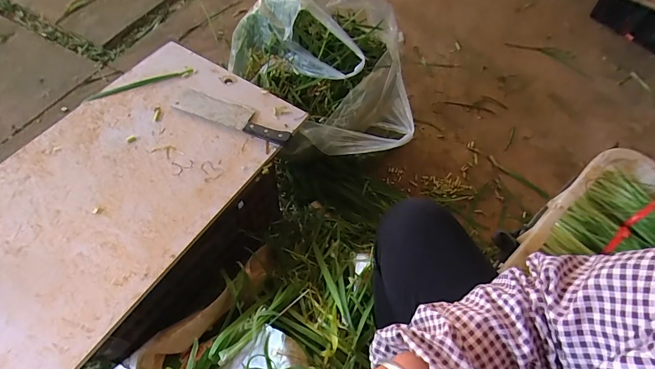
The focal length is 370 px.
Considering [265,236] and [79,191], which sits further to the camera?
[265,236]

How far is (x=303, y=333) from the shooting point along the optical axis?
0.653m

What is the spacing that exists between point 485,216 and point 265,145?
0.711 m

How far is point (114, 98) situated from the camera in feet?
2.663

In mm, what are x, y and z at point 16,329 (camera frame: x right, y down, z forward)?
(-470, 219, 553)

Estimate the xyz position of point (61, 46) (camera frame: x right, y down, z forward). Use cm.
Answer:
(-104.2, -53.9, 143.4)

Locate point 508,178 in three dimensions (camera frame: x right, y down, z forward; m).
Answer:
(0.591, -0.019, 1.193)

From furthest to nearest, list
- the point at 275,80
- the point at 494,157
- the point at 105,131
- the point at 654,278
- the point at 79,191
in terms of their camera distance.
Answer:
the point at 494,157 > the point at 275,80 > the point at 105,131 > the point at 79,191 > the point at 654,278

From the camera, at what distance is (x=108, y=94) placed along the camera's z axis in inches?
32.24

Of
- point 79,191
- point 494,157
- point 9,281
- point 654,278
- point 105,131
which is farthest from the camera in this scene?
point 494,157

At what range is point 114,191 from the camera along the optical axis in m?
0.679

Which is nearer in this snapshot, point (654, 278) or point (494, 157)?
point (654, 278)

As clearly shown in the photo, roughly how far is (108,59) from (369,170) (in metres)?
1.081

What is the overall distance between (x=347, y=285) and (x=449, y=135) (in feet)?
2.615

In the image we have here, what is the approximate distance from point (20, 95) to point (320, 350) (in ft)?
4.364

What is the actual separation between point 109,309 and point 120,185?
230 millimetres

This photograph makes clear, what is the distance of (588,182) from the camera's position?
28.13 inches

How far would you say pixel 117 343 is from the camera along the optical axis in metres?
0.659

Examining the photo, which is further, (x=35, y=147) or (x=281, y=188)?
(x=281, y=188)

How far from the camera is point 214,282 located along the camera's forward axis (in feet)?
2.758

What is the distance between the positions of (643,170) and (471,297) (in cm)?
62.9

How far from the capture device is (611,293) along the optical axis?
296mm

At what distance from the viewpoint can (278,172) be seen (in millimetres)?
1123
